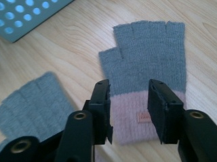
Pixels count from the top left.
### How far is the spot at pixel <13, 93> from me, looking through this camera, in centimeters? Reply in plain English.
I'd estimate 19.8 cm.

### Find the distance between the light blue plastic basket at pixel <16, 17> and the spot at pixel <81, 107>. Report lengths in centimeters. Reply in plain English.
Best guess: 14.6 cm.

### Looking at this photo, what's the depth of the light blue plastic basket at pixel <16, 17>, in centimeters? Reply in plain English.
The depth is 19.9 cm.

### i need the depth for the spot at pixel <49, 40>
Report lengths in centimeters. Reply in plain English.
About 21.9 cm from the camera.

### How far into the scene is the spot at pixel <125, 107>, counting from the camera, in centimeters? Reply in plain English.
It's about 16.3 cm away.

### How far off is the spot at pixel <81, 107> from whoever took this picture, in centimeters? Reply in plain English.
The spot at pixel <81, 107> sits about 18.3 cm away.

